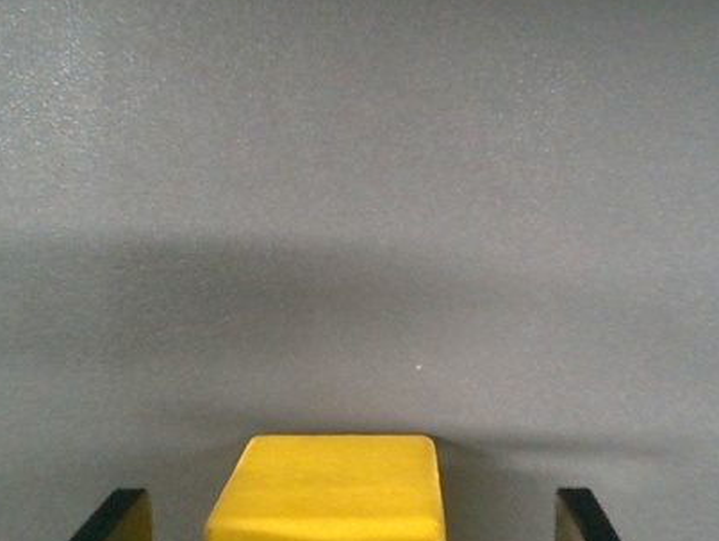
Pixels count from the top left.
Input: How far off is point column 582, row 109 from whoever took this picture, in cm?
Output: 17.2 cm
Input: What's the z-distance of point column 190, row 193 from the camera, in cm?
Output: 17.9 cm
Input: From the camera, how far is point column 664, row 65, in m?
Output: 0.170 m
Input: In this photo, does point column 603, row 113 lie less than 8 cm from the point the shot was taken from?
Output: no
